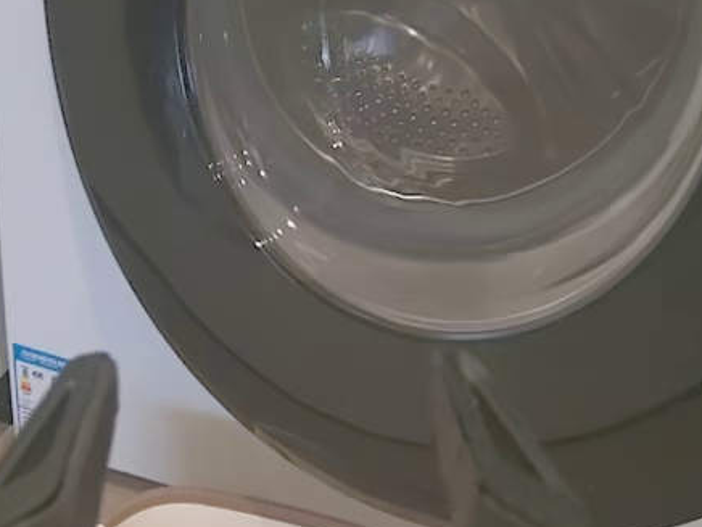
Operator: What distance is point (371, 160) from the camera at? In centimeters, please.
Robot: 54.0 cm or so.
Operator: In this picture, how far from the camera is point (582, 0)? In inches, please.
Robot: 18.2 in, roughly.
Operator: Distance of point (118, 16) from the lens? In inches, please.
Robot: About 19.1 in.
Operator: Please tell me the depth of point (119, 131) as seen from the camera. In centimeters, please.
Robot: I'd say 51.2 cm.
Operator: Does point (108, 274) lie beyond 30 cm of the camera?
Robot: yes
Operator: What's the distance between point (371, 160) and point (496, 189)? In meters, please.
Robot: ~0.085 m
